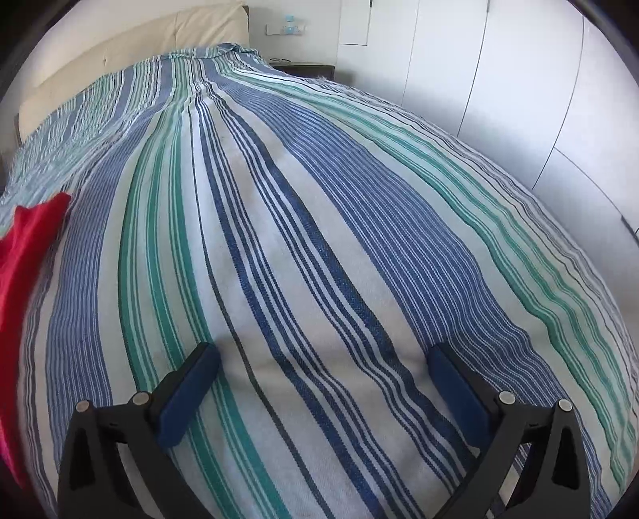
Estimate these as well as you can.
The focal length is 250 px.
the surface at column 497, row 253 → the surface at column 399, row 249 length (mm) ... 65
the surface at column 213, row 109 → the surface at column 256, row 416 length (mm) ... 357
the surface at column 457, row 155 → the surface at column 356, row 319 length (mm) ... 189
closest to lens, the surface at column 356, row 319 or the surface at column 399, row 249 ... surface at column 356, row 319
estimated depth of the surface at column 256, row 416 (mm) ... 74
